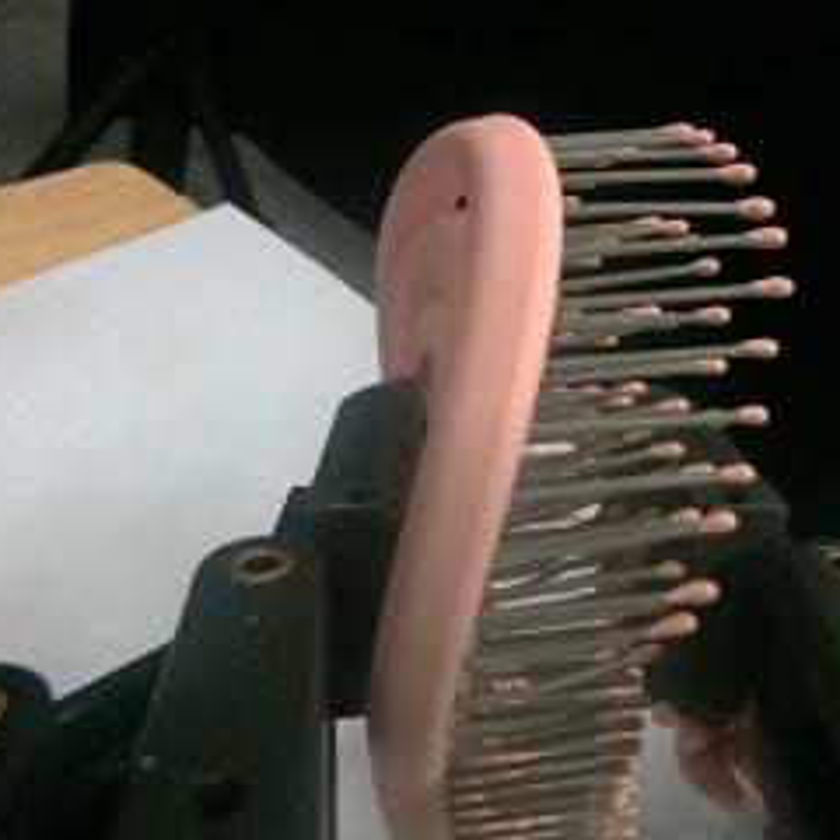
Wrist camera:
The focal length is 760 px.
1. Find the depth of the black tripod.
~133.6 cm
